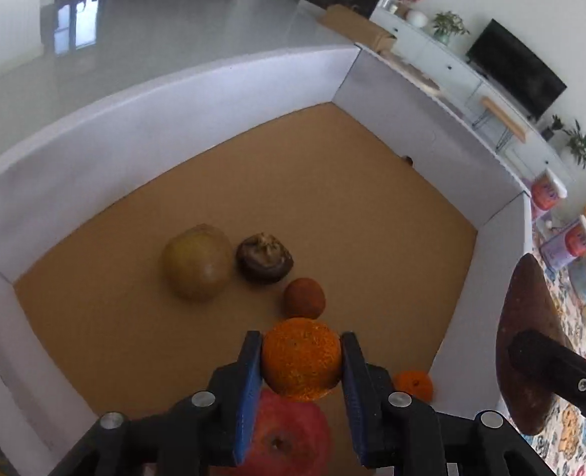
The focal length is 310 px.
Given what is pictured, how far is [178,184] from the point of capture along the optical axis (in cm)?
25.0

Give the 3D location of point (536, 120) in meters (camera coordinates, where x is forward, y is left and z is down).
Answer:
(1.945, -2.124, -1.092)

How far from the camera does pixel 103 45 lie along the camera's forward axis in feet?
4.078

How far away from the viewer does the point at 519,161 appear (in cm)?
213.7

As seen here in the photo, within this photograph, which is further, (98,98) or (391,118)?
(98,98)

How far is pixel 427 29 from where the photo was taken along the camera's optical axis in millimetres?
2137

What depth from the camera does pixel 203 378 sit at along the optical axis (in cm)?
17.7

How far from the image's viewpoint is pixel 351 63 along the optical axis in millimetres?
364

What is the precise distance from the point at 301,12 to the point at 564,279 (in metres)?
3.084

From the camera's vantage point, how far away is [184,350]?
0.599ft

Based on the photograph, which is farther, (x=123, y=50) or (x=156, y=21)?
(x=156, y=21)

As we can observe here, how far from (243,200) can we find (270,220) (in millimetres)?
30

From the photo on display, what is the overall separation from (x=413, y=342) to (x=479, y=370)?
78 mm

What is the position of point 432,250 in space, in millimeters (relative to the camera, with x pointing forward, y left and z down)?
(319, -156, 13)

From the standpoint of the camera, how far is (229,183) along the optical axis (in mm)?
269

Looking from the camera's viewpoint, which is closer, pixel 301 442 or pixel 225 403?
pixel 225 403

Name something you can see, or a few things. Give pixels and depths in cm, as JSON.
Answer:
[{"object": "red apple", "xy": [290, 451], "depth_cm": 12.5}, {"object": "orange", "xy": [300, 359], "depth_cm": 9.5}, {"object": "box", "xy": [115, 141], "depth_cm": 17.2}]

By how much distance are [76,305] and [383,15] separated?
3096 millimetres
